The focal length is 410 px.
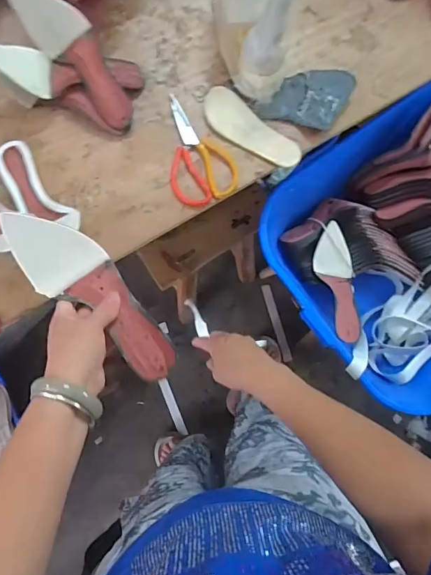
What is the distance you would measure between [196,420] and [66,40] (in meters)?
1.078

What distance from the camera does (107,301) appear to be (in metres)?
0.454

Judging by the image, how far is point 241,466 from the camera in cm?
71.3

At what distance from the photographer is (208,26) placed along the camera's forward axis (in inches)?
29.23

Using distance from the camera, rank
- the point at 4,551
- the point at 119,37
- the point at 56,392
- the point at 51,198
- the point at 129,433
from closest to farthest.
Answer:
the point at 4,551 < the point at 56,392 < the point at 51,198 < the point at 119,37 < the point at 129,433

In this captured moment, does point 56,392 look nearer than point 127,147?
Yes

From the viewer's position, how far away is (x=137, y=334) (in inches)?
18.14

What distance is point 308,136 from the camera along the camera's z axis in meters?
0.725

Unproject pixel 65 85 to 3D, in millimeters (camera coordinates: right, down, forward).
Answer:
(-246, -328, 679)

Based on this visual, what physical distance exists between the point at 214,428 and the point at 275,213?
77.3 cm

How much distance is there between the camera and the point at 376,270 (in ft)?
3.017

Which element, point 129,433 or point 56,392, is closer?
point 56,392

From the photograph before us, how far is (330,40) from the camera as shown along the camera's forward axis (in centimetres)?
74.9

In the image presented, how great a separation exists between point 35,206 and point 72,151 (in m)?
0.114

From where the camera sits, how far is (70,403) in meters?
0.372

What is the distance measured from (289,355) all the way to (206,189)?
838 millimetres

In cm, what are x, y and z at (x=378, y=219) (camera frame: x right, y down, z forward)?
(34.9, -14.4, 90.3)

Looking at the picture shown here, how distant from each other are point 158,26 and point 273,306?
2.881 feet

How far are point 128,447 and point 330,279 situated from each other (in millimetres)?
874

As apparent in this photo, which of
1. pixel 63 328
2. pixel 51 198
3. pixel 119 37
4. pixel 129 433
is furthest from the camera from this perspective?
pixel 129 433

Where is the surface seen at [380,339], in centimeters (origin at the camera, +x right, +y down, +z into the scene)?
(36.0, 11.4, 90.5)

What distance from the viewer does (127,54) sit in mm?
726

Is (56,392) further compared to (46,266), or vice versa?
(46,266)
